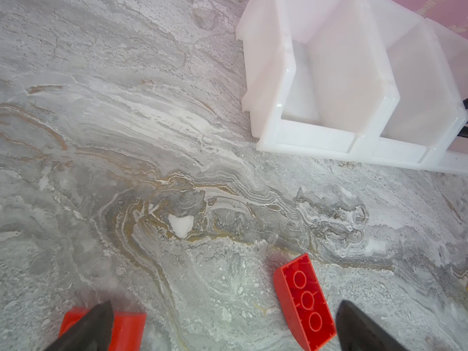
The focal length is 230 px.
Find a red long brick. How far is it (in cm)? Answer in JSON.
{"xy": [303, 304], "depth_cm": 19.7}
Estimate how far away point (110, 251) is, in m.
0.168
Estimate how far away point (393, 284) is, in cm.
26.0
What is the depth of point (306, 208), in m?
0.245
